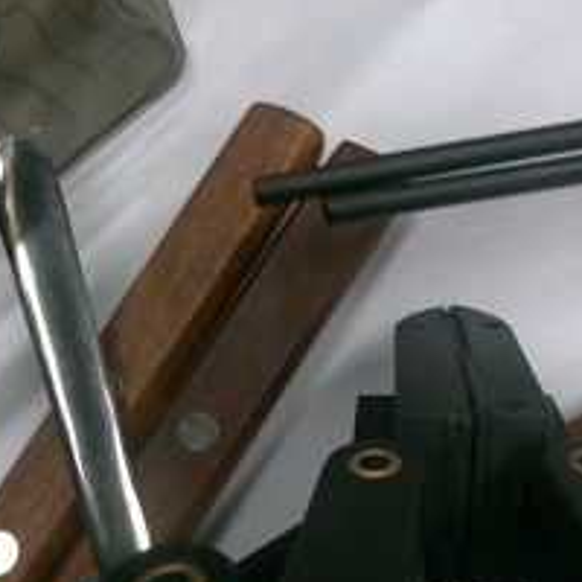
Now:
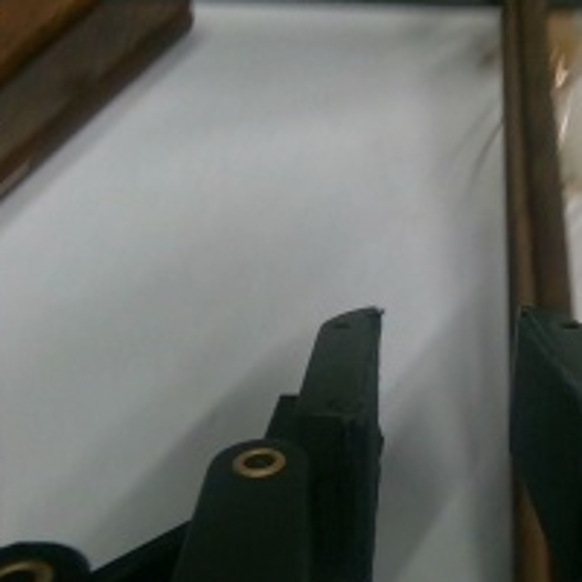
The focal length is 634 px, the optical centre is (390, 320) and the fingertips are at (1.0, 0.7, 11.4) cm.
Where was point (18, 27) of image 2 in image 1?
[216, 243]
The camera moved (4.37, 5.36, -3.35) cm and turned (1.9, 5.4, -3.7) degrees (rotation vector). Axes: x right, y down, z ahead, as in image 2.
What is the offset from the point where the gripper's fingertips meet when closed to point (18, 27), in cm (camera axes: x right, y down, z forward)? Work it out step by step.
Same point in image 1: (216, 243)
Lens distortion: small
With the camera's turn undone = (216, 243) rotated by (-1.9, -5.4, 3.7) degrees = (156, 249)
Disparity in y = 249 - 27 = 222 px
Pixels from centre = 249 - 320 = -71 px
Depth = (focal length * move down - pixels from centre * move ahead) / disparity = (634 * 5.36 - (-71) * (-3.35)) / 222 = (3398.24 - 237.85) / 222 = 3160.39 / 222 = 14.2 cm
Right of the camera = (x - centre x) * depth / focal length = (18 - 390) * 14.2 / 634 = -8.3 cm
Down from the camera = (y - centre y) * depth / focal length = (27 - 320) * 14.2 / 634 = -6.6 cm
From the fingertips = (right, down, depth) - fingertips = (-8.3, -6.6, 14.2) - (1.0, 0.7, 11.4) = (-9.3, -7.3, 2.8) cm
Is that point where the fingertips would close? no
